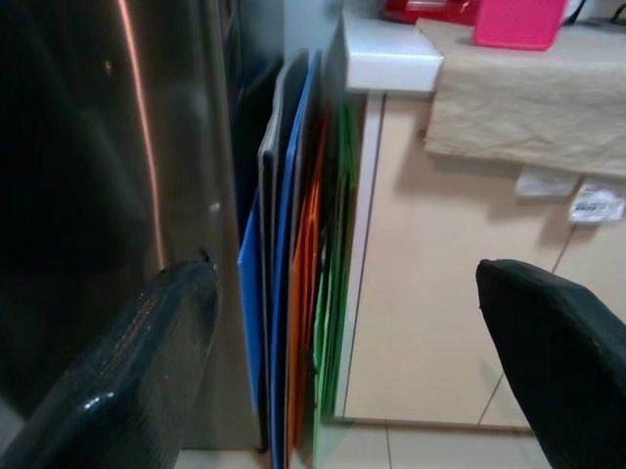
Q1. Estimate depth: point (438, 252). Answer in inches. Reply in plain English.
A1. Point (438, 252) sits 22.0 in from the camera.

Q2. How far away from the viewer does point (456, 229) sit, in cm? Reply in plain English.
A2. The camera sees point (456, 229) at a depth of 53.3 cm.

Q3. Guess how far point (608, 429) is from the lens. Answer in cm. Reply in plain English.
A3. In this image, the depth of point (608, 429) is roughly 6.0 cm.

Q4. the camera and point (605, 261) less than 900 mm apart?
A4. yes

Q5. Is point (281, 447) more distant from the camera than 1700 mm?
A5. no

